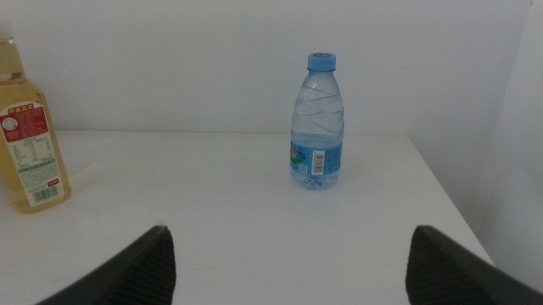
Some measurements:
- If the gripper moves 700 millimetres in the direction it points, is it still short of the yellow bottle at pixel (30,145), or not? True or false?
- False.
- How far do I shift left or right to line up with the yellow bottle at pixel (30,145)? Roughly is fine.
- Left: 263 millimetres.
